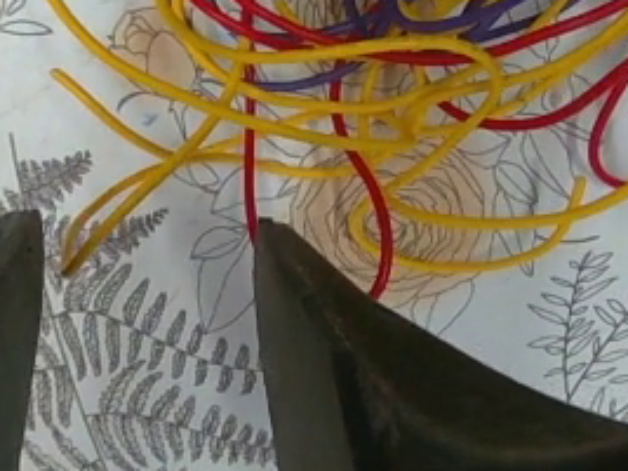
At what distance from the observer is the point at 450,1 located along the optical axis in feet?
0.49

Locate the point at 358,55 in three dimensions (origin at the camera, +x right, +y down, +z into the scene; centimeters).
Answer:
(0.7, -2.9, 15.1)

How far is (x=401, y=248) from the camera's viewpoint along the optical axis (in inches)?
7.62

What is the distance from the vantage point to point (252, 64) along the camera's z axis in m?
0.17

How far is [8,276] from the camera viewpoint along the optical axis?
0.364 ft

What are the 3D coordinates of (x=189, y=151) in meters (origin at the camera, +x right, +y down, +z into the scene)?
(-0.024, -0.016, 0.180)

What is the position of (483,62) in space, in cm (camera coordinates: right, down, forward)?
(2.7, -2.8, 15.2)

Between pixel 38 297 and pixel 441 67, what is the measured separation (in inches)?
2.96

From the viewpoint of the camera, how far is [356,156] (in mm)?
168

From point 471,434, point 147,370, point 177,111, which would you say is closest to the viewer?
point 471,434

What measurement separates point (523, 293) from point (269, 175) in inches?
2.27

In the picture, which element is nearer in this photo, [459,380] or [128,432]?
[459,380]

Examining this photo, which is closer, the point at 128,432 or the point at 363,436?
the point at 363,436

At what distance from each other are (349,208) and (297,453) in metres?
0.09

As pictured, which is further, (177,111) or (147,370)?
(147,370)

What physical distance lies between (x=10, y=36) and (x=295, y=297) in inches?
3.71

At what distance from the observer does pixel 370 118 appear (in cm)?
17.2

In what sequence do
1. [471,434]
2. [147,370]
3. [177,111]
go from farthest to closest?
[147,370], [177,111], [471,434]

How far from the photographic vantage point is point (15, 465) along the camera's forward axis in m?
0.12

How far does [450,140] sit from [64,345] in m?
0.09

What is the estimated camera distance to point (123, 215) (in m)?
0.19

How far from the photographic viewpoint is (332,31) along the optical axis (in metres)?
0.16
